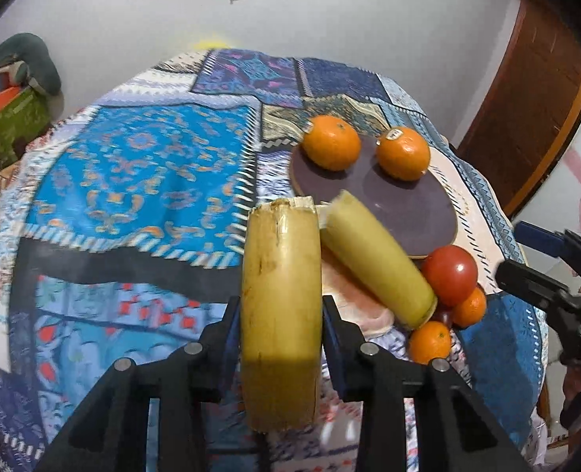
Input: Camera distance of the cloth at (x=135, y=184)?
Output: 17.5 cm
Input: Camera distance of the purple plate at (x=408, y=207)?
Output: 24.3 cm
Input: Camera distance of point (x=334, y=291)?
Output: 15.2 cm
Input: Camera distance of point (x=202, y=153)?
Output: 23.5 cm
